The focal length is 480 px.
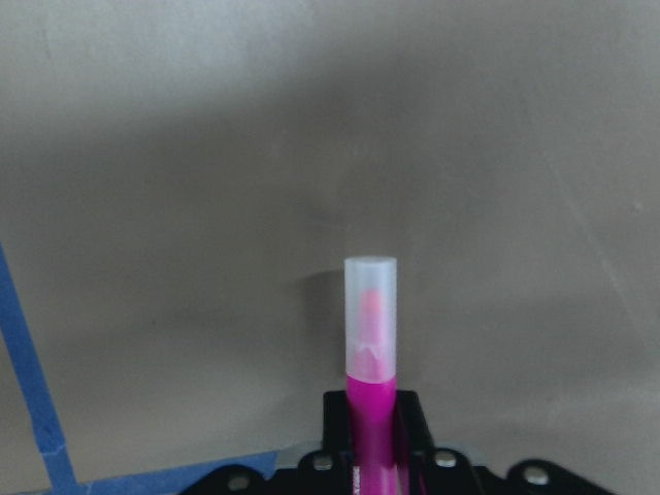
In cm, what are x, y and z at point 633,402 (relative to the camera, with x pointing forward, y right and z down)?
(16.8, 10.6, 5.4)

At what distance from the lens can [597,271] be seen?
0.527ft

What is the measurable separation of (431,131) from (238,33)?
6.9 centimetres

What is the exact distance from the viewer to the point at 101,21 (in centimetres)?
15.2

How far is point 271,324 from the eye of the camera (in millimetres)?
167

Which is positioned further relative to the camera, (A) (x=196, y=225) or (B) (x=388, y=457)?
(A) (x=196, y=225)

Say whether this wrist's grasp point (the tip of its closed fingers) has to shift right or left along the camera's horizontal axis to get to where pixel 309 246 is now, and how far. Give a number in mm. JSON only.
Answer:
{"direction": "left", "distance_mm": 20}

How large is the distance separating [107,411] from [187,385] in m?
0.03

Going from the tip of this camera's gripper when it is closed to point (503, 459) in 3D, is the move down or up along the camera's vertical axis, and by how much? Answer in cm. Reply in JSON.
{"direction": "down", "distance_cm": 1.9}

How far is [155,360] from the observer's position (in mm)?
171

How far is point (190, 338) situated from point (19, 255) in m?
0.07

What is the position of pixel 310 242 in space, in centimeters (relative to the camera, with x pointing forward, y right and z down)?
(16.2, -0.7, -0.2)

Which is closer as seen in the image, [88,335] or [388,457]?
[388,457]

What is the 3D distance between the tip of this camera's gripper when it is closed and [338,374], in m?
0.02

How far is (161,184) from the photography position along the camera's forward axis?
6.31 inches

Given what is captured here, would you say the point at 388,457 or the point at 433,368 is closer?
the point at 388,457

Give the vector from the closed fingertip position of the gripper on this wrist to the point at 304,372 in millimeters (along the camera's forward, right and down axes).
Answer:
(10, -22, -14)

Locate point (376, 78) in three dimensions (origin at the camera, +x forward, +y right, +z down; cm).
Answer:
(15.3, 1.4, -5.4)

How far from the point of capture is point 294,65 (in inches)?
6.01

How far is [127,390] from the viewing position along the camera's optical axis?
17.3 cm

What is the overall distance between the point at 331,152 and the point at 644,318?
120 mm

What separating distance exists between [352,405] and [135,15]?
13.9 cm

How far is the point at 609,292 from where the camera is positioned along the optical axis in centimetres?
16.2

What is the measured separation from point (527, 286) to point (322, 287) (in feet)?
0.23

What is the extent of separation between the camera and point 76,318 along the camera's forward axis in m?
0.17
